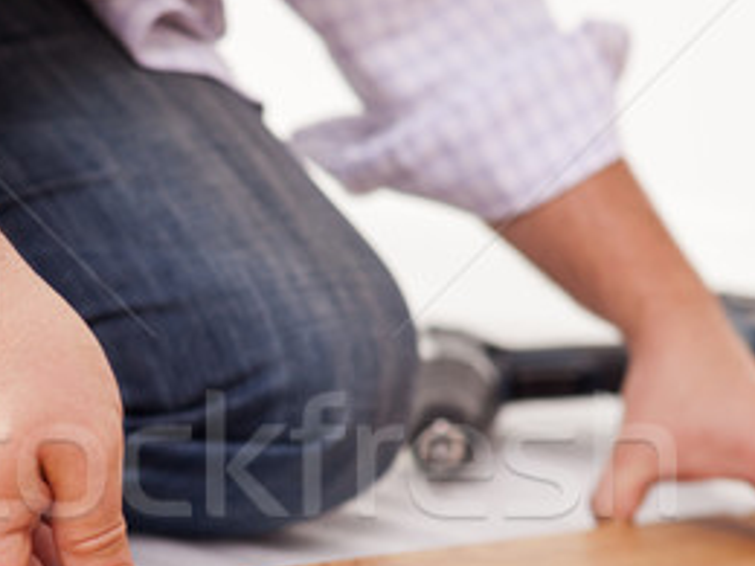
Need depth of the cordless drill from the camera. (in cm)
105.8
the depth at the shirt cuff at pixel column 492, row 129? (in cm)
88.8
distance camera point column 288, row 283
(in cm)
82.3
